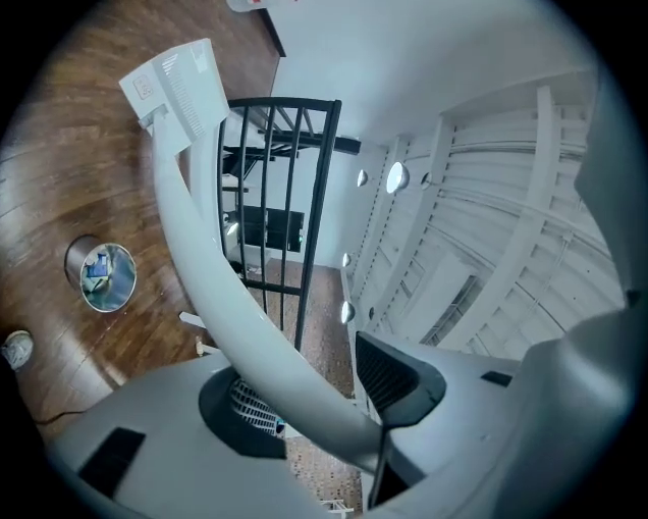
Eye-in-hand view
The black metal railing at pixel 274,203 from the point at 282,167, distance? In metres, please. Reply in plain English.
The actual distance between the black metal railing at pixel 274,203 and the point at 282,167 is close to 1.32 metres.
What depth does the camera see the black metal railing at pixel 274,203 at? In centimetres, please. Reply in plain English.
In camera coordinates, the black metal railing at pixel 274,203 has a depth of 531 centimetres.
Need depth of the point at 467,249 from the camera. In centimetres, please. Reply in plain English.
The camera is separated from the point at 467,249 by 166 centimetres.
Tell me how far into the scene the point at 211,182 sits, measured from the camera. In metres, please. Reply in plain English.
Relative to the camera, the point at 211,182 sits at a depth of 0.95 metres.
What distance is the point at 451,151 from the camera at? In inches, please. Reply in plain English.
Relative to the camera, the point at 451,151 sits at a depth of 71 inches.
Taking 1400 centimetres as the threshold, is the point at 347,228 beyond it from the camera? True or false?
false
